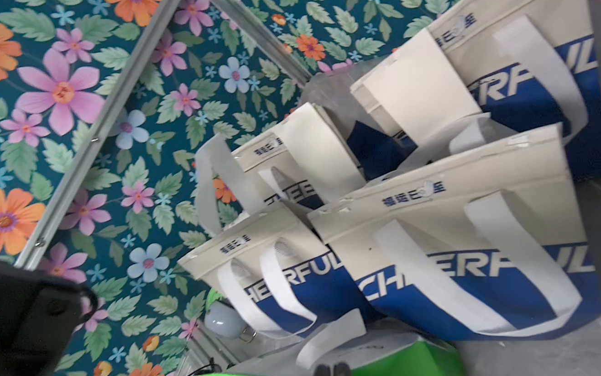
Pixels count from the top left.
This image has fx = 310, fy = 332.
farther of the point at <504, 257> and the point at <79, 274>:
the point at <79, 274>
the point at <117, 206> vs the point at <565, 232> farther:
the point at <117, 206>
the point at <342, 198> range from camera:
26 cm
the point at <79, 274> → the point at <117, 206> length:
15 cm
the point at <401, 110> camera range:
31 cm
